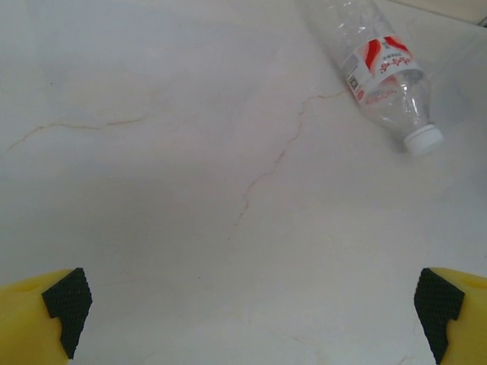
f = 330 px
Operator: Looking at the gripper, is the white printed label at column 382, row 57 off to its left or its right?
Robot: right
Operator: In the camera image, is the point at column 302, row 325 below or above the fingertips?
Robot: below
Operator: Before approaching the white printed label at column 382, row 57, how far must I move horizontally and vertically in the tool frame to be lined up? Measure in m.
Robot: 0.131 to the right, then 0.024 up
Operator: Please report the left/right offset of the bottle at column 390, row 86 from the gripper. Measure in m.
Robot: 0.137 to the right
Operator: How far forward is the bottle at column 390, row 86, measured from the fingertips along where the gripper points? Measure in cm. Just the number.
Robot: 25.2
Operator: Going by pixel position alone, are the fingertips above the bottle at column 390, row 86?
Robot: no
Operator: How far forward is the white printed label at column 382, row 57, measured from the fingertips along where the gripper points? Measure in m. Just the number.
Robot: 0.267
